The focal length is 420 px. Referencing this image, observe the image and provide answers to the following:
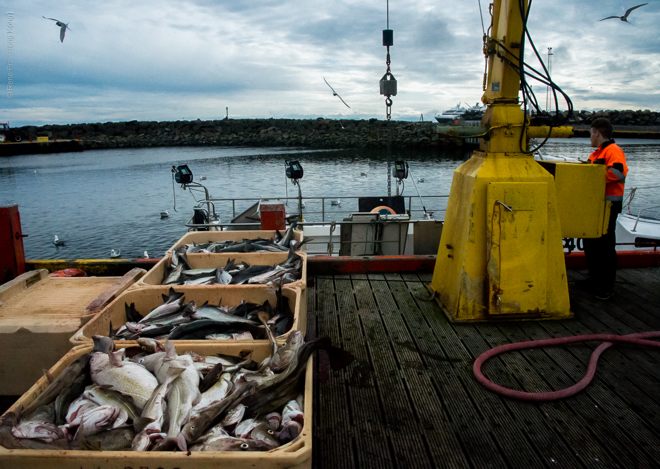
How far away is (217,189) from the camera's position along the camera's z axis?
3141 centimetres

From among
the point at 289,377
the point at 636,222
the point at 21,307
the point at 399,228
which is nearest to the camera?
the point at 289,377

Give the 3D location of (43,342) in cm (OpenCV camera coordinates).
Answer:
(-200, 75, 290)

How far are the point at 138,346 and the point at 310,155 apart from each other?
48.7 meters

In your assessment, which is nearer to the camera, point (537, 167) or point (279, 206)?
point (537, 167)

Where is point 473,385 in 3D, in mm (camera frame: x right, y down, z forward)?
(1050, 1105, 3055)

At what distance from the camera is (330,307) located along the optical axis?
4.41 meters

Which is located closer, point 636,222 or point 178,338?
point 178,338

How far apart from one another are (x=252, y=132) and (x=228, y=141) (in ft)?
14.9

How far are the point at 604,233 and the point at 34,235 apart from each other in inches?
941

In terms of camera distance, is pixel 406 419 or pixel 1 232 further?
pixel 1 232

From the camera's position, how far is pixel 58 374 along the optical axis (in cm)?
223

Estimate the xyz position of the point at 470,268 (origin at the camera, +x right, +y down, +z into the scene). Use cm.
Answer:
(130, 31, 384)

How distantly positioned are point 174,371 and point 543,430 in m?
2.24

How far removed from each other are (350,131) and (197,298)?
62.0 m

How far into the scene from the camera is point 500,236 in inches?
146

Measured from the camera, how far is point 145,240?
18984 millimetres

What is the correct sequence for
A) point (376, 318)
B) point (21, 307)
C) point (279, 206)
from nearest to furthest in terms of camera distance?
point (21, 307), point (376, 318), point (279, 206)

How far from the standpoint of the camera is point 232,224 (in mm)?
5793

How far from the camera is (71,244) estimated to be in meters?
18.6

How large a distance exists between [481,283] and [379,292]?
4.10 feet

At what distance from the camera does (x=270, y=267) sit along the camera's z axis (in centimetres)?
427

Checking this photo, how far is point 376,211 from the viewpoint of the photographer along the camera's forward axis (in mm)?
8555
